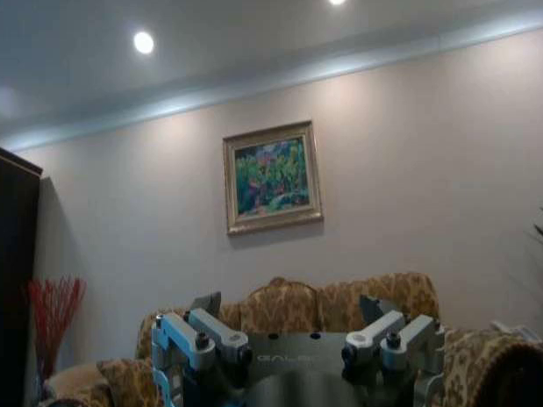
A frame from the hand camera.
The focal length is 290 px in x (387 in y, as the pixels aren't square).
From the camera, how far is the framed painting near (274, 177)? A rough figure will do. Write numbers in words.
two hundred thirty-eight centimetres

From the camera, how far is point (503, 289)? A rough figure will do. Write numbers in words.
one hundred ninety-nine centimetres

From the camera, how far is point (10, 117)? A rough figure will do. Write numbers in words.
two hundred seventy-four centimetres

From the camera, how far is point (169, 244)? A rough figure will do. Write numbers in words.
two hundred thirty-nine centimetres

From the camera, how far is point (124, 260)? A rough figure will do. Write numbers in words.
two hundred forty-two centimetres

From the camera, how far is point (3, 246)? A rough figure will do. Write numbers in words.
two hundred twenty-eight centimetres

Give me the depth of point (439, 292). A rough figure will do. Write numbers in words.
two hundred four centimetres

